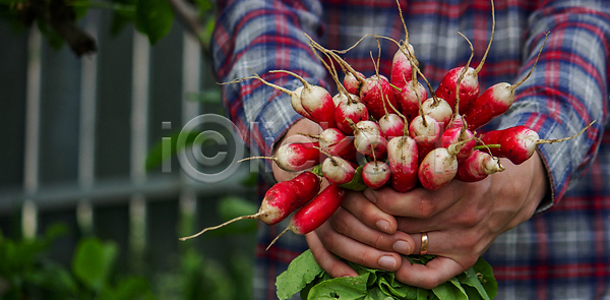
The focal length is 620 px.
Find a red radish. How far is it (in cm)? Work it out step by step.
Pixel: (279, 200)
Edges: (181, 240), (319, 181)
Span in the image = sqrt((319 - 181)**2 + (240 - 181)**2) = 150 px
Real span ~ 9.6 cm
Distance from the camera = focal length * real span / span in the image = 620 * 9.6 / 150 = 39.7 cm
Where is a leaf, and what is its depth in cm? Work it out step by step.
Pixel: (94, 262)
Edges: (88, 287), (98, 239)
Span in the image = sqrt((98 - 88)**2 + (287 - 239)**2) = 49 px
Real span ~ 6.3 cm
Distance from the camera = focal length * real span / span in the image = 620 * 6.3 / 49 = 79.7 cm
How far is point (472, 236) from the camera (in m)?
0.421
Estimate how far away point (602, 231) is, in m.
0.587
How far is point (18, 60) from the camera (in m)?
1.004
